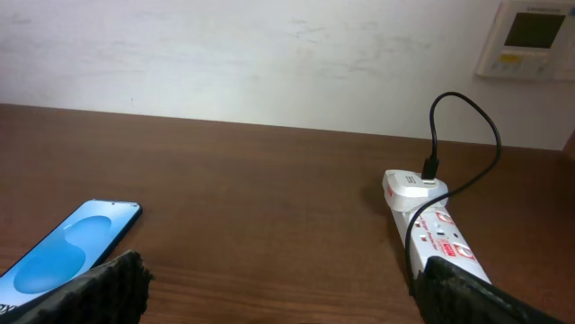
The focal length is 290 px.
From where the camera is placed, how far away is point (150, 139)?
1.780 ft

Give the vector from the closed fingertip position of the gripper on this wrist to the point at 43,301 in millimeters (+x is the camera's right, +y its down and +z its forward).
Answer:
(-51, -5, -33)

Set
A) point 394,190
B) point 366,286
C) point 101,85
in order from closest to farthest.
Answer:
point 366,286
point 394,190
point 101,85

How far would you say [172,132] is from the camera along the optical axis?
572 millimetres

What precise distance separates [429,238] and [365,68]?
0.362 meters

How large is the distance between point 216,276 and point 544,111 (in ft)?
2.276

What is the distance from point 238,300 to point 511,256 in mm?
318

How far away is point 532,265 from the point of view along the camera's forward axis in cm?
32.8

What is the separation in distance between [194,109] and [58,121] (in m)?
0.266

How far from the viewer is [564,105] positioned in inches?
22.59

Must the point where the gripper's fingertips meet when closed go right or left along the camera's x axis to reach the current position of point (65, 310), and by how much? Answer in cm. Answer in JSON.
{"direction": "left", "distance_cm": 4.7}

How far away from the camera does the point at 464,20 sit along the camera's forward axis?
513 mm

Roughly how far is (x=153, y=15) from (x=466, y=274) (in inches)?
24.67

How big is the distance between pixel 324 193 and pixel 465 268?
195 millimetres

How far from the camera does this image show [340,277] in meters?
0.297

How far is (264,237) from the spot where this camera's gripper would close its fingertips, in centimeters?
25.3

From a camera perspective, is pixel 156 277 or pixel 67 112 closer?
pixel 156 277

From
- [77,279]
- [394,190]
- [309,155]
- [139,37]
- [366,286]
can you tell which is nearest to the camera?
[77,279]

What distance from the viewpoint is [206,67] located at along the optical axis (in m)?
0.581

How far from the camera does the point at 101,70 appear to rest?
23.51 inches

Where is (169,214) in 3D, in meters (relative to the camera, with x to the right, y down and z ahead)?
(-0.144, 0.067, 0.364)

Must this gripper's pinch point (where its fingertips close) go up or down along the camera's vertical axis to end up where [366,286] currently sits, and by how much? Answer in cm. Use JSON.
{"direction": "down", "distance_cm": 9.0}

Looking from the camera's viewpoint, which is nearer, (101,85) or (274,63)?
(274,63)

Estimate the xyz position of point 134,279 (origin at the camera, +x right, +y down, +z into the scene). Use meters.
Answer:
(-0.046, 0.036, 0.088)

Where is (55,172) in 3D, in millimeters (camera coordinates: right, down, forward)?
(-341, 17, 429)

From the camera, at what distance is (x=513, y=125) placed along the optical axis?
59.9 cm

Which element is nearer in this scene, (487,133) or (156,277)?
(156,277)
